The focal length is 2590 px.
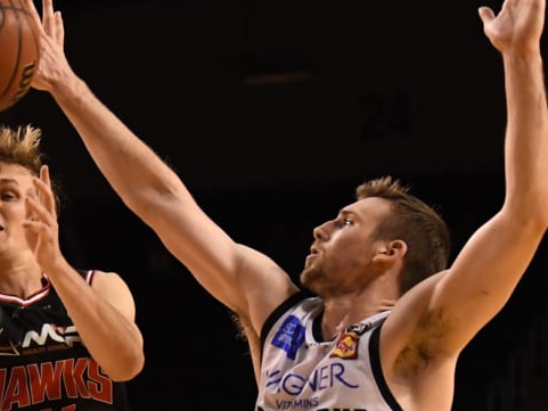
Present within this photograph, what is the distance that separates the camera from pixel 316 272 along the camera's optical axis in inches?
288

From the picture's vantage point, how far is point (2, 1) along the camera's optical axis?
300 inches

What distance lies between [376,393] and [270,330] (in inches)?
26.1

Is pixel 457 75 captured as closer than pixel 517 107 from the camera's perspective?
No

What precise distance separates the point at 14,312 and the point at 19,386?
0.40 meters

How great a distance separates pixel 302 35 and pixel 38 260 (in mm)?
19247

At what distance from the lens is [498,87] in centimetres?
2512

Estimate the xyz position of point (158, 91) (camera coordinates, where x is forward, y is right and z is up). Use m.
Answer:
(27.21, -1.21, 1.20)

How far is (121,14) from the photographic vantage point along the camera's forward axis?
27.5 m

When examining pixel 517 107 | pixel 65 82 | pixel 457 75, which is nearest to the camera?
pixel 517 107

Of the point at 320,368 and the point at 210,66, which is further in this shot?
the point at 210,66

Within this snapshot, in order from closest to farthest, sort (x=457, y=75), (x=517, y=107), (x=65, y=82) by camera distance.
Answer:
(x=517, y=107), (x=65, y=82), (x=457, y=75)

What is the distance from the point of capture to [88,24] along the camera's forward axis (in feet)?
90.7

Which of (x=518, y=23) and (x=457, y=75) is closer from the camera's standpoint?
(x=518, y=23)

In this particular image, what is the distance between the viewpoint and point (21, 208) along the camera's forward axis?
8471 millimetres

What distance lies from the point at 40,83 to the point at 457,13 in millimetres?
17744

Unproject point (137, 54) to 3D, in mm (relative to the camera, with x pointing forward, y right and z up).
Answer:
(27285, -1439, 1595)

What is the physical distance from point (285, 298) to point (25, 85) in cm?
98

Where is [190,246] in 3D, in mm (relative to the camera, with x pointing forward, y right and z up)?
(7563, -242, -120)

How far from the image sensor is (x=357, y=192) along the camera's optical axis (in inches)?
317

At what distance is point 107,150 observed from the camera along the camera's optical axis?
7.63 meters

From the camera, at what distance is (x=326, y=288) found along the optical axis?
7340 mm

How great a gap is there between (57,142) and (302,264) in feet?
10.1
